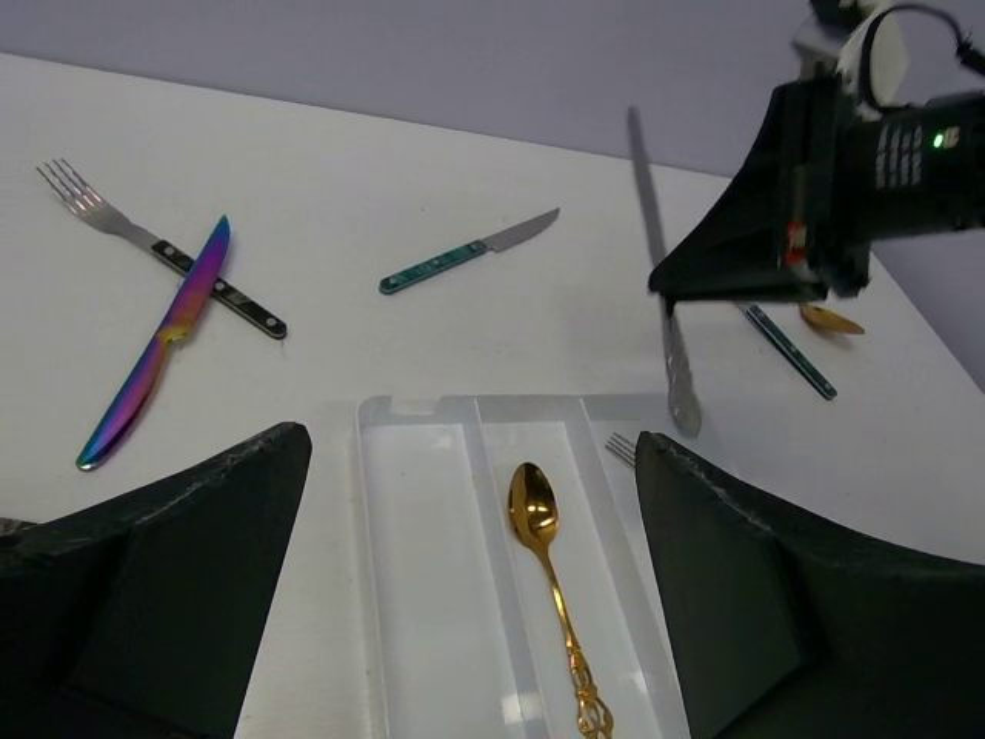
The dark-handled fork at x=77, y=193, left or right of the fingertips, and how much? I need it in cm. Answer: Left 30.1 centimetres
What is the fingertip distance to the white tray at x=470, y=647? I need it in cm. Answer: 22.9 centimetres
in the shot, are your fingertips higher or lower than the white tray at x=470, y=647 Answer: Higher
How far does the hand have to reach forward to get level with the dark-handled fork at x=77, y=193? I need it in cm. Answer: 29.7 centimetres
